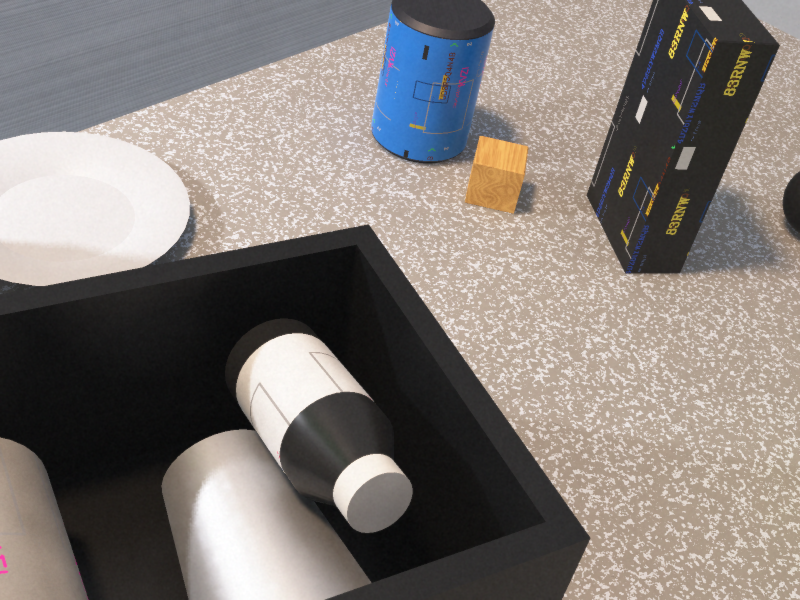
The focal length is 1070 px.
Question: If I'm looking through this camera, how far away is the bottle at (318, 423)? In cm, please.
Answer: 44cm or so.

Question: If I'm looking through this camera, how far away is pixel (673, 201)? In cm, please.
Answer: 70cm or so.

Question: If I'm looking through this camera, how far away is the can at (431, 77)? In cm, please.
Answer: 74cm or so.

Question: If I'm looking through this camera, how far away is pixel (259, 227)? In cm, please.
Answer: 71cm or so.

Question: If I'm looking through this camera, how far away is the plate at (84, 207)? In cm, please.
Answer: 69cm or so.

